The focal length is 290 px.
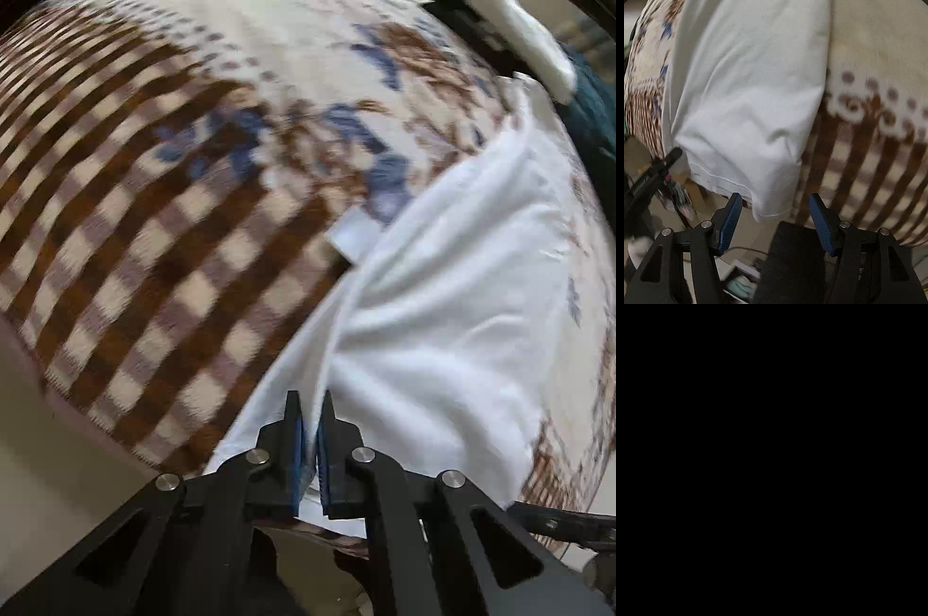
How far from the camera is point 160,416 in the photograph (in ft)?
0.349

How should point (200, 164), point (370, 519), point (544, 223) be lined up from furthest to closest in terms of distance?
point (544, 223) → point (200, 164) → point (370, 519)

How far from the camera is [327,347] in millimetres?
120

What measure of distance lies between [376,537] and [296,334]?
90mm

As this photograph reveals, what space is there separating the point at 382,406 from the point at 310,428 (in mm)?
57

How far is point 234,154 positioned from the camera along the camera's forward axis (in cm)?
12.5

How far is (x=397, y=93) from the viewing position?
0.167m

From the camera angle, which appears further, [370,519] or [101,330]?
[101,330]

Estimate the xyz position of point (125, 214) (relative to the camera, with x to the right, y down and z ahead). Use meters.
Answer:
(-0.081, -0.043, 0.107)

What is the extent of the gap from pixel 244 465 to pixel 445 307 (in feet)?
0.453

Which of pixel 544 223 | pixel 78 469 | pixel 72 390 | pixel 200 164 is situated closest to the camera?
pixel 72 390

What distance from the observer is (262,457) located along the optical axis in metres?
0.075

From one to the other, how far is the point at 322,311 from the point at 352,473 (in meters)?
0.073

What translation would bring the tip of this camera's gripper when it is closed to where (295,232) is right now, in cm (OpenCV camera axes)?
(-0.5, -7.6, 0.4)

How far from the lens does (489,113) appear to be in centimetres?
22.3

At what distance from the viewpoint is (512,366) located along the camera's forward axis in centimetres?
18.6

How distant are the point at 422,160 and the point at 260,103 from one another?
10.9cm

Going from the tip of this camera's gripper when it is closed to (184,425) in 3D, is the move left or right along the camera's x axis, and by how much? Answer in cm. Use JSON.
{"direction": "left", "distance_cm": 5.2}

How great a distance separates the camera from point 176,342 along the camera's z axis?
112 mm

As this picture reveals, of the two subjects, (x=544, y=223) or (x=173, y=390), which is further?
(x=544, y=223)

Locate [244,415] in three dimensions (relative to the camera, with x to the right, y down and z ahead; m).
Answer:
(-0.027, 0.046, 0.117)

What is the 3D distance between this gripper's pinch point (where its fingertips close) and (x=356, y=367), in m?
0.030

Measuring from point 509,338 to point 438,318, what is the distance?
0.086 metres

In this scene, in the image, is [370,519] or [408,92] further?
[408,92]

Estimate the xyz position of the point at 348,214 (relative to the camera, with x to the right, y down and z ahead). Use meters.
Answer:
(0.020, -0.048, 0.143)

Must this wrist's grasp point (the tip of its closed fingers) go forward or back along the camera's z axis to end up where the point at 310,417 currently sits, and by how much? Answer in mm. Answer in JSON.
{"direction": "back", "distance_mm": 28}

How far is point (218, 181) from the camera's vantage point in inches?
4.80
